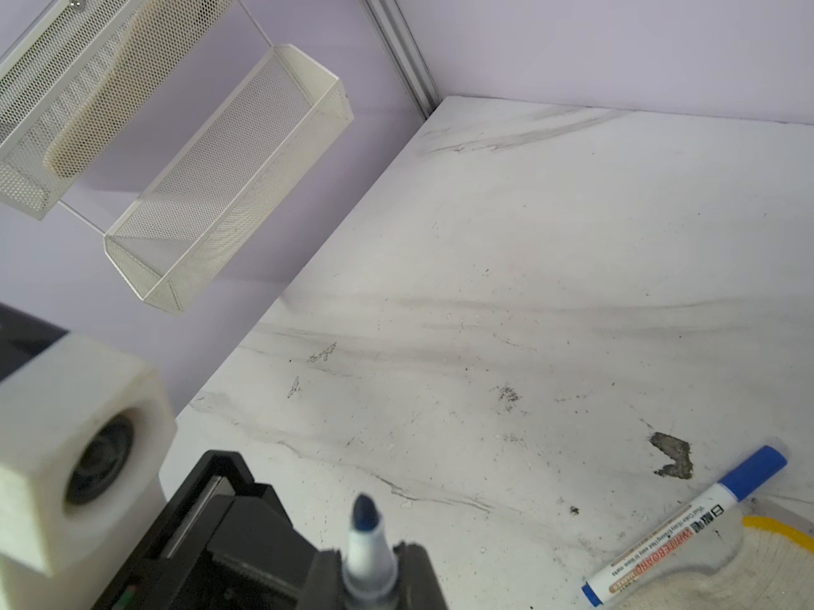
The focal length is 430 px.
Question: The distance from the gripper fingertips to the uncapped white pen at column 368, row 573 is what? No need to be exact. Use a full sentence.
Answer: The uncapped white pen at column 368, row 573 sits 2 cm from the gripper's fingertips.

